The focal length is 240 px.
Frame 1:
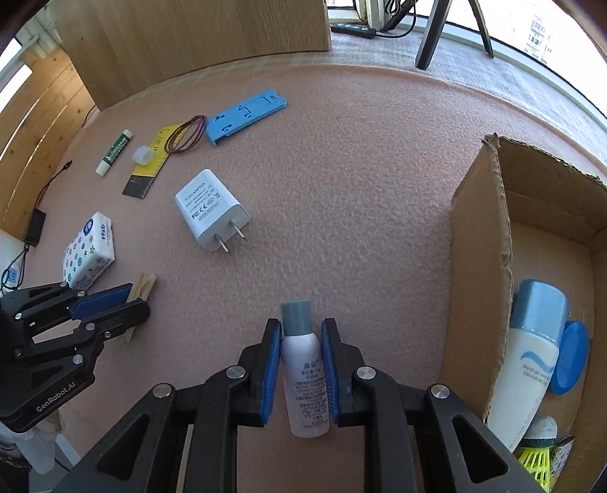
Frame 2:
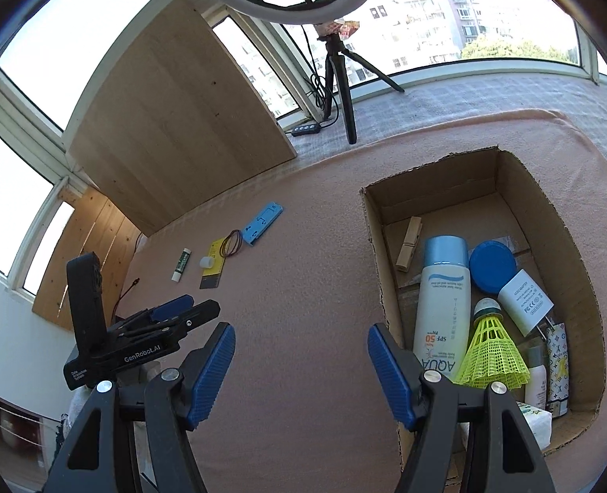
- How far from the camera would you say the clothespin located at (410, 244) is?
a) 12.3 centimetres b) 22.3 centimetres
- b
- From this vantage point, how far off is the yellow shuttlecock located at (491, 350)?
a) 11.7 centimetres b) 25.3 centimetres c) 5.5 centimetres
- a
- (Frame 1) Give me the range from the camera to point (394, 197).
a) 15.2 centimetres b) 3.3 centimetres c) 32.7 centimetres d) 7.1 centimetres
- a
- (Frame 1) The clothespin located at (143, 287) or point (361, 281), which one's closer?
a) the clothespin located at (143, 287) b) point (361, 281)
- b
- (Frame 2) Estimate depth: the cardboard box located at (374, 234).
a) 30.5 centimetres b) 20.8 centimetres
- b
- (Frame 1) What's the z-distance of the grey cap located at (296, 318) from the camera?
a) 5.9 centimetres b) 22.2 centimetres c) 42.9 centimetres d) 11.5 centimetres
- d
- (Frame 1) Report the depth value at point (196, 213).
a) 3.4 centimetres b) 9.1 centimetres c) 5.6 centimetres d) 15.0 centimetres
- d
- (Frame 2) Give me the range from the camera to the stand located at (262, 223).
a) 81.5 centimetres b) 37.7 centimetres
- b
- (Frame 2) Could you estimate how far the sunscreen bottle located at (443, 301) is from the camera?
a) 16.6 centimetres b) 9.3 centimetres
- a
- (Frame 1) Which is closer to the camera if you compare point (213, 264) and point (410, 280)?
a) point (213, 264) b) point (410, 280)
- b
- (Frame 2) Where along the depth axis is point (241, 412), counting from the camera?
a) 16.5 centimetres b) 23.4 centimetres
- b
